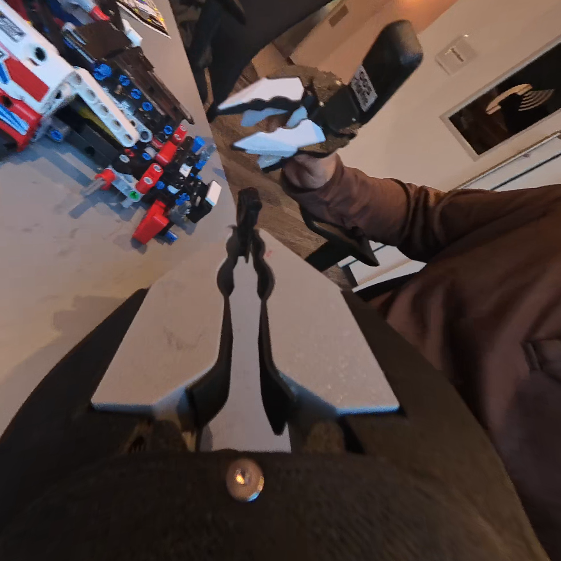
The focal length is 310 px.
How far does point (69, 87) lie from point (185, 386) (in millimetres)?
149

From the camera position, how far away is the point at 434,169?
239.3cm

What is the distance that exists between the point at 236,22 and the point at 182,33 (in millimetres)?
196

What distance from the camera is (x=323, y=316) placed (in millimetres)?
89

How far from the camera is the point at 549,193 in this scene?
1.316ft

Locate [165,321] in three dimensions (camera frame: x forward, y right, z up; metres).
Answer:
(0.082, -0.031, -0.011)

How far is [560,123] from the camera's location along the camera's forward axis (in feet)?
6.674

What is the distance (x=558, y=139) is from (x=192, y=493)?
2.709 m

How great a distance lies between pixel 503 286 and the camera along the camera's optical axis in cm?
35.0

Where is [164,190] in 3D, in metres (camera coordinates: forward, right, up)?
(0.189, -0.075, 0.058)

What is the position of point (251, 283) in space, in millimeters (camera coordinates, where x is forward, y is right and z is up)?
(249, -25, -1)

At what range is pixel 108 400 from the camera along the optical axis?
63mm

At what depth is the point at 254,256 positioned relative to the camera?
0.122 metres

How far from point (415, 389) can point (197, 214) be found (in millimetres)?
172

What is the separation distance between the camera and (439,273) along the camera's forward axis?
0.411 meters

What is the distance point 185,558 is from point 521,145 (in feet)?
8.953

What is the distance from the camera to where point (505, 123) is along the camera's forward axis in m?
2.199
